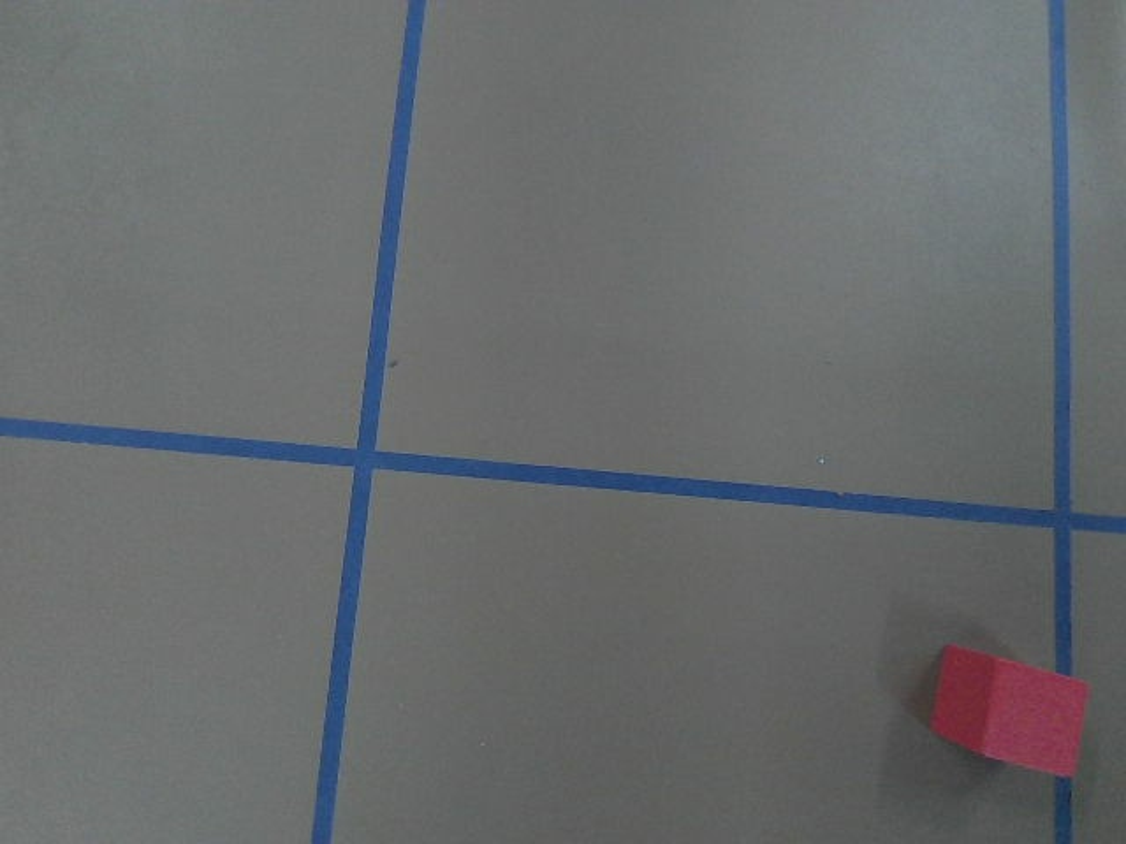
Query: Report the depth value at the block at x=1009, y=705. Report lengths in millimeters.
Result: Looks like 409 mm.
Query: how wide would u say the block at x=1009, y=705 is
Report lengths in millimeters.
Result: Around 50 mm, I'd say.
